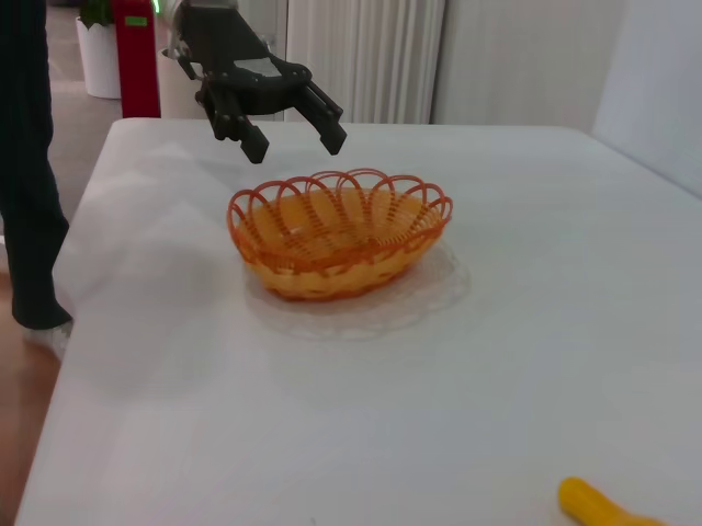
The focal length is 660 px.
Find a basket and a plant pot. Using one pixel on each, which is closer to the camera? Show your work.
Basket: at (327, 238), depth ≈ 50.6 cm
Plant pot: at (95, 41), depth ≈ 342.7 cm
Comparison: 50.6 < 342.7
Closer to the camera: basket
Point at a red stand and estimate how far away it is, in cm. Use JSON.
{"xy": [143, 37], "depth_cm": 311.2}
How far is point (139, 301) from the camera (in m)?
0.423
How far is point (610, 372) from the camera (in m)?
0.392
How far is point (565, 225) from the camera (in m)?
0.591
